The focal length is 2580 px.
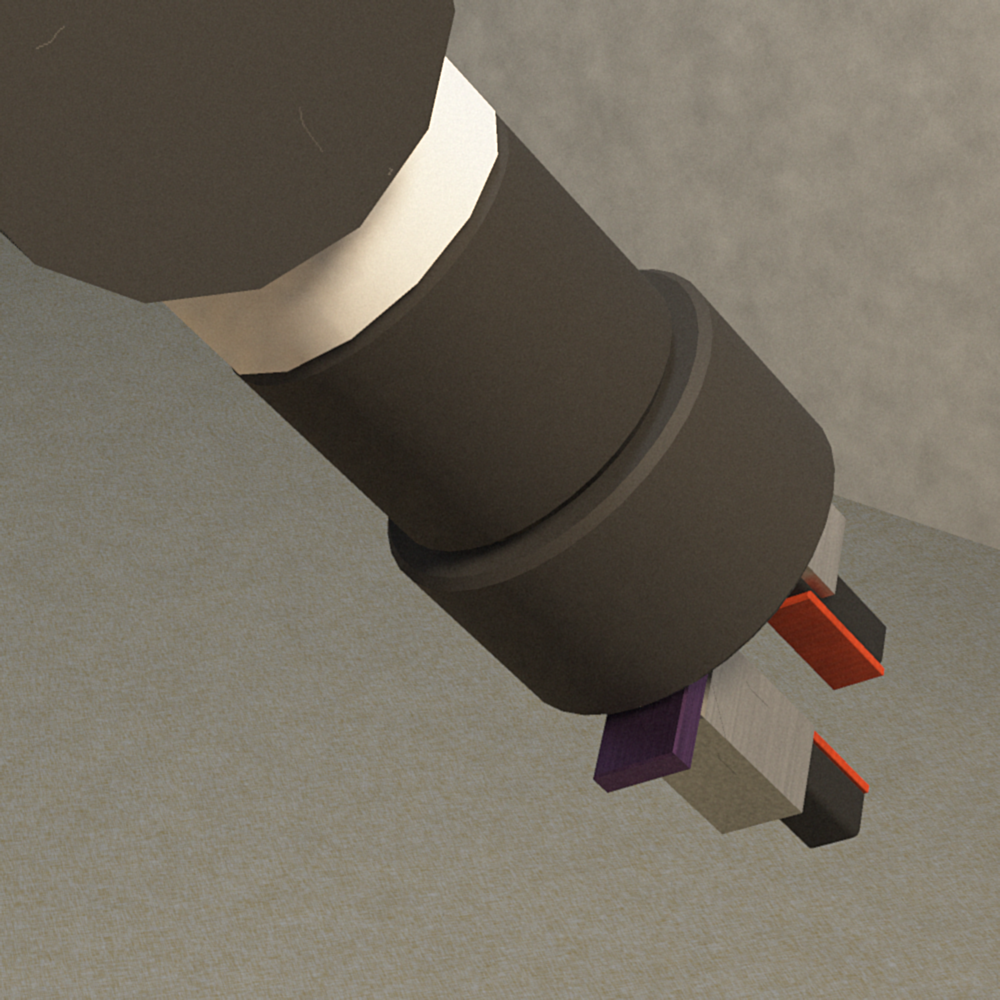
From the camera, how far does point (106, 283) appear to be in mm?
426

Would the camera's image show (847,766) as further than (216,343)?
Yes

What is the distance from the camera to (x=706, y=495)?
49.7 cm

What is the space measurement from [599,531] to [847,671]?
0.397 feet

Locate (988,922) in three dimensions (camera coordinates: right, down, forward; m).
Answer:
(0.422, 0.365, 2.231)

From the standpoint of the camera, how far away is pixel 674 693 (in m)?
0.52

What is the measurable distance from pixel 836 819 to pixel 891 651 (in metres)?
2.20

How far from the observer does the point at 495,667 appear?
266.0 centimetres

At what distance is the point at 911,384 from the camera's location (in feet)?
9.88

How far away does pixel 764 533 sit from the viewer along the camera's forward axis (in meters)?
0.51

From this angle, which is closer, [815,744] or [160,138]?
[160,138]

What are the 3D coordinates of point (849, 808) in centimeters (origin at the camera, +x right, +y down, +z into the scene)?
(7.6, 6.7, 55.9)

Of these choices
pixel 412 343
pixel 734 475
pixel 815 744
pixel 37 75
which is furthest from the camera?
pixel 815 744

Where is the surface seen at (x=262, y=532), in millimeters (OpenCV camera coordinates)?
(-273, 37, 2964)

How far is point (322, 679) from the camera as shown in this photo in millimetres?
2620

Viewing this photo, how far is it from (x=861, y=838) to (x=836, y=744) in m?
0.18

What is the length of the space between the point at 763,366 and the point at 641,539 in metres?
0.05

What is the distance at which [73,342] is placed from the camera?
11.653 feet

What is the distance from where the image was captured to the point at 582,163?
10.699ft

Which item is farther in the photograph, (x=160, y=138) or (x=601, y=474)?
(x=601, y=474)

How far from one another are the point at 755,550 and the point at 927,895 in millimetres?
1825

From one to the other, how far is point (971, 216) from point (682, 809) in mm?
864

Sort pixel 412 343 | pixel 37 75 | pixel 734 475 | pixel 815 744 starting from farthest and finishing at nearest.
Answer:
pixel 815 744 → pixel 734 475 → pixel 412 343 → pixel 37 75
